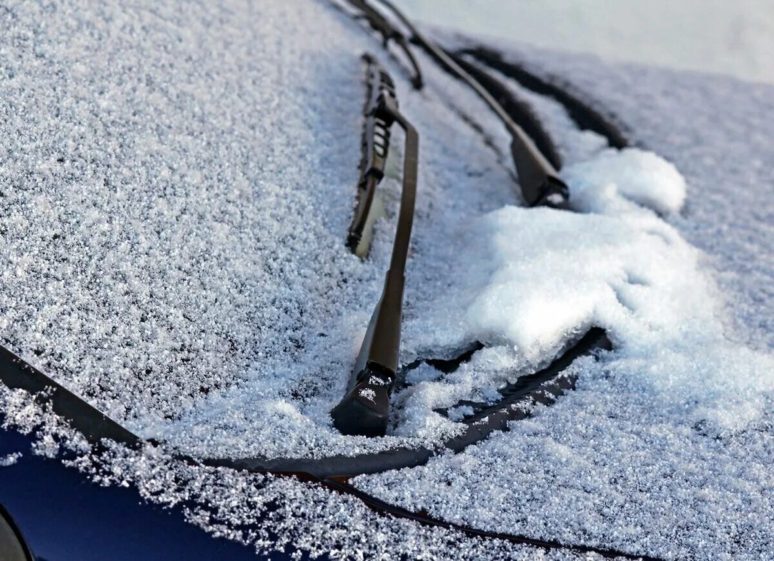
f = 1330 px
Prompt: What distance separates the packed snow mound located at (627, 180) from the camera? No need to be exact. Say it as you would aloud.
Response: One hundred eighty-six centimetres.

